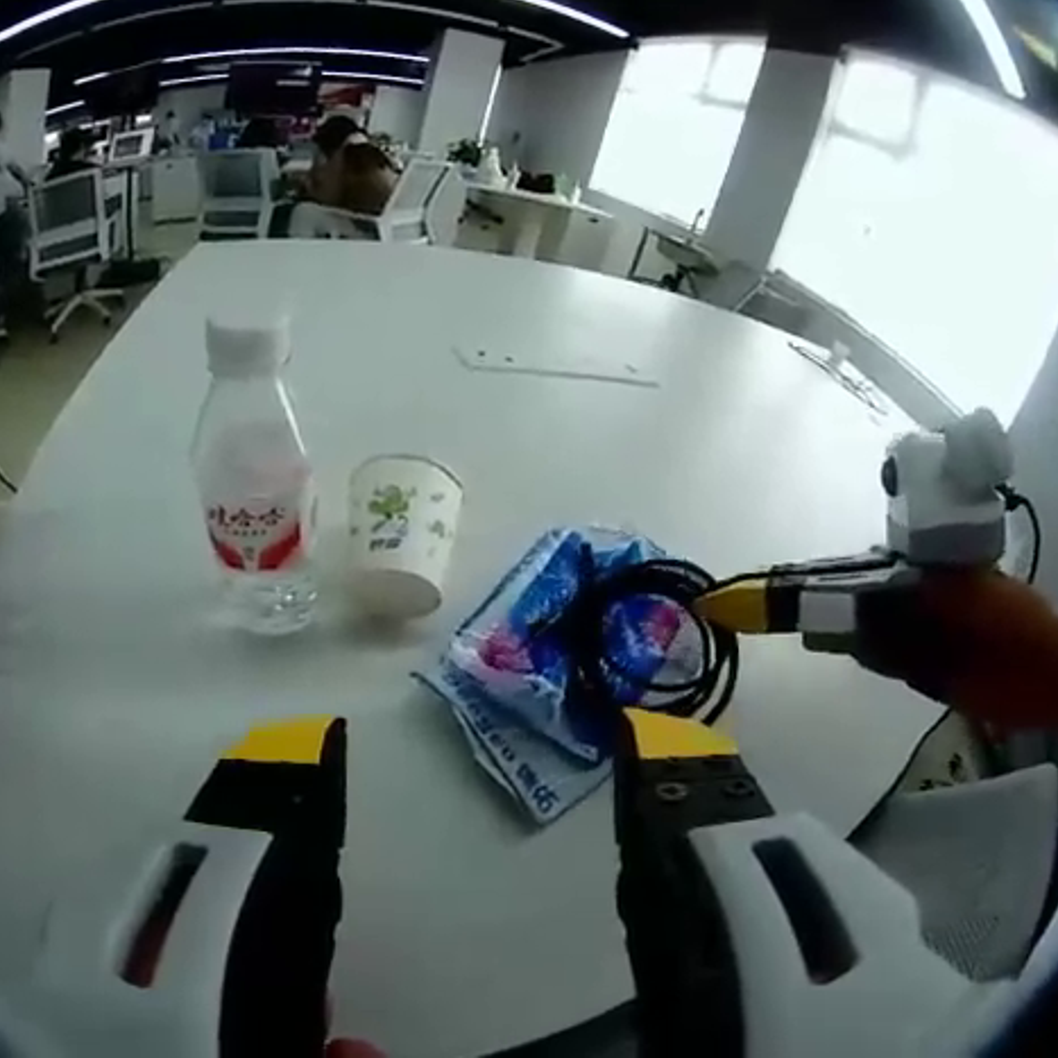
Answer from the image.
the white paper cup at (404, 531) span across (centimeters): 6
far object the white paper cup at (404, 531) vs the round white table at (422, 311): round white table
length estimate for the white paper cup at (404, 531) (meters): 0.10
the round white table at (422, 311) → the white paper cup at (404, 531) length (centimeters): 48
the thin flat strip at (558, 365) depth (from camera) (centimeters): 58
